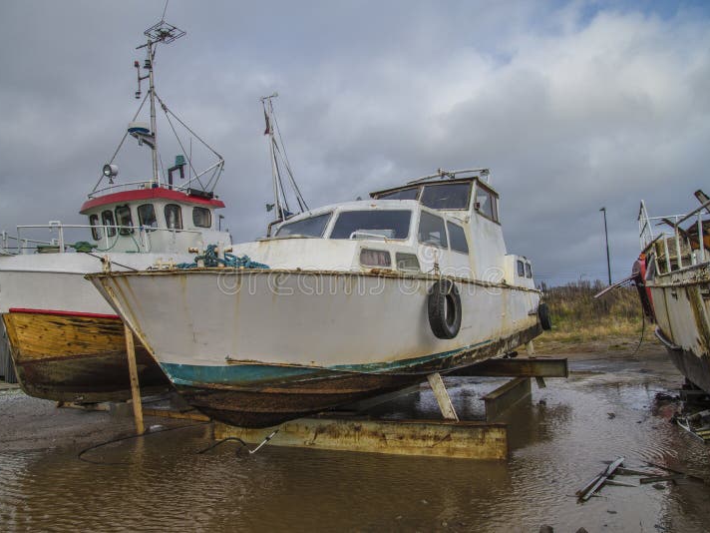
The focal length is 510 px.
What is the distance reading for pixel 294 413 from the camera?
18.0 ft

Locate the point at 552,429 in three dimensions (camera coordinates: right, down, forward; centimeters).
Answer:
(274, 226, 692)

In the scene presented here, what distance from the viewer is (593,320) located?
2163 cm

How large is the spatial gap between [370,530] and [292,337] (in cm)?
185

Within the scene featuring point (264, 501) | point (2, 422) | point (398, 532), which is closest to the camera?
point (398, 532)

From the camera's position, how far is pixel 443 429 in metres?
5.60

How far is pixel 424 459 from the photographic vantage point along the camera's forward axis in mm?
5599

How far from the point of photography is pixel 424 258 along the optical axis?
253 inches

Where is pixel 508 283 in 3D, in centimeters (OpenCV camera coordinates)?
(262, 30, 857)

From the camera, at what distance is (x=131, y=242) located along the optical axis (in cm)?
1093

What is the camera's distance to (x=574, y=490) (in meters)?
4.55

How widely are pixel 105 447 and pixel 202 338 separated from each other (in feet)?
10.8

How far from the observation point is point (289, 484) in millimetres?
5112

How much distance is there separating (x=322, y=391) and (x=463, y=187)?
460 cm

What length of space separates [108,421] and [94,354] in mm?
1352

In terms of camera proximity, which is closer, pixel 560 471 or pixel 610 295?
pixel 560 471

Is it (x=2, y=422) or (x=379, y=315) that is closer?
(x=379, y=315)

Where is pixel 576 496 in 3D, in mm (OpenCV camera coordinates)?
(1956, 2025, 4400)

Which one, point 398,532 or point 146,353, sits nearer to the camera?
point 398,532

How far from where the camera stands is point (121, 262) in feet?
30.6

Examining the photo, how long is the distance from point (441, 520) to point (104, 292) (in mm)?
4054

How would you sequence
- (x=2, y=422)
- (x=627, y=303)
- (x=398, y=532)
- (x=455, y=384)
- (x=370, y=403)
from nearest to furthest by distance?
(x=398, y=532) → (x=370, y=403) → (x=2, y=422) → (x=455, y=384) → (x=627, y=303)

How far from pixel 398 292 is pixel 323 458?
2139mm
